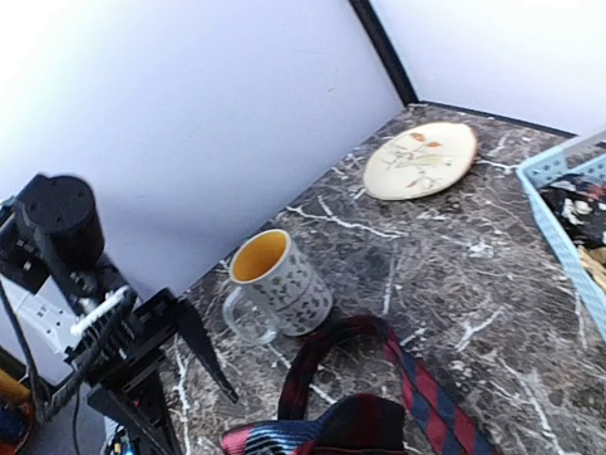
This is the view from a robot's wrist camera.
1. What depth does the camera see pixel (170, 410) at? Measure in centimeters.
56.9 cm
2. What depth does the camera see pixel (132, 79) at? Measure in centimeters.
67.2 cm
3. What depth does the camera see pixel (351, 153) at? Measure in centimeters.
84.1 cm
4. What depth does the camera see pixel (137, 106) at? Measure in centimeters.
69.1 cm
